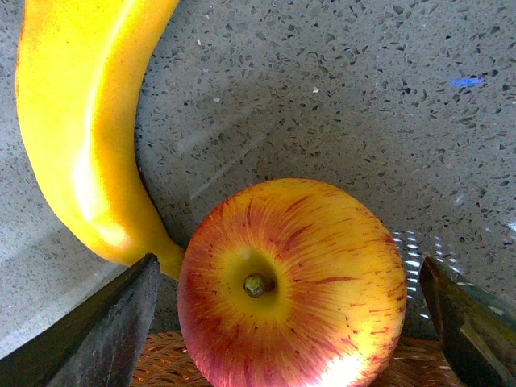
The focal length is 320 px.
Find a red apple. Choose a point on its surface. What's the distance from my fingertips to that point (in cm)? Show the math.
Where the fingertips would meet: at (285, 266), depth: about 10.2 cm
Red apple: at (293, 293), depth: about 8.4 cm
Ahead = object depth - fingertip depth = 8.4 - 10.2 = -1.8 cm
Right of the fingertips: about 0.0 cm
Down from the fingertips: about 0.4 cm
Total distance = sqrt(ahead^2 + right^2 + down^2) = sqrt((-1.8)^2 + 0.0^2 + 0.4^2) = 1.8 cm
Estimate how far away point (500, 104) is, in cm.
10.3
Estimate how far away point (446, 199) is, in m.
0.12
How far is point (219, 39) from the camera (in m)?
0.12
